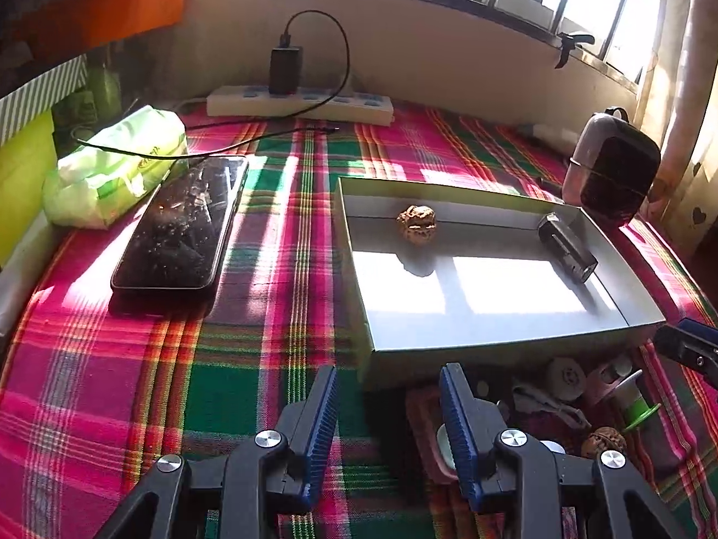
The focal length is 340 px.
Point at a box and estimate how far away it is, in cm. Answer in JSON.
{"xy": [482, 294], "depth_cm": 22.9}
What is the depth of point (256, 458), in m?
0.069
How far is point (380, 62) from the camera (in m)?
0.476
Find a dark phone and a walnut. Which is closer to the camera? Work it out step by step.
Dark phone: at (177, 243), depth ≈ 19.2 cm
Walnut: at (418, 220), depth ≈ 23.5 cm
Depths: 19.2 < 23.5
Answer: dark phone
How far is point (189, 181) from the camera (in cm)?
23.8
